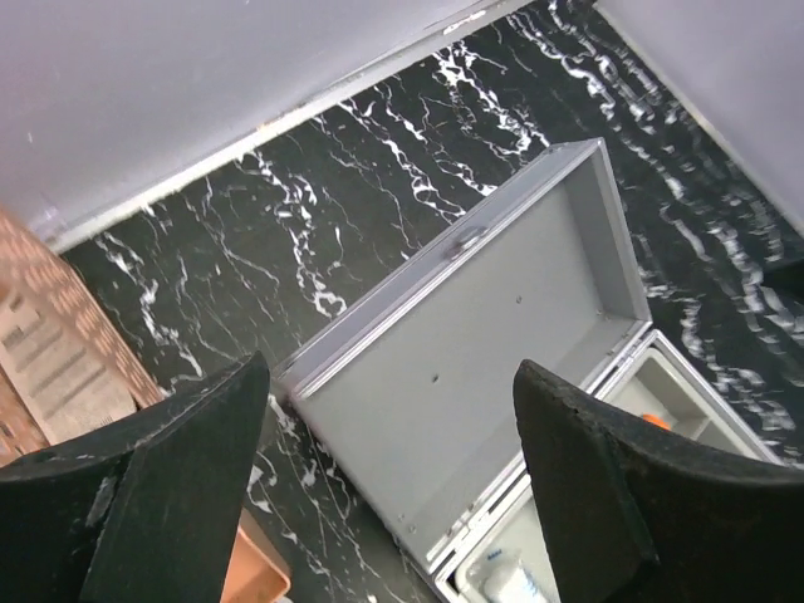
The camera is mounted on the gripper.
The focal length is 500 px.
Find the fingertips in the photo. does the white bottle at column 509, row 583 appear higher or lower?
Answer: lower
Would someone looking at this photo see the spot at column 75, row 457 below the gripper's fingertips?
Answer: yes
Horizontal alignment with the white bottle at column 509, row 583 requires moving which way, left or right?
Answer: right
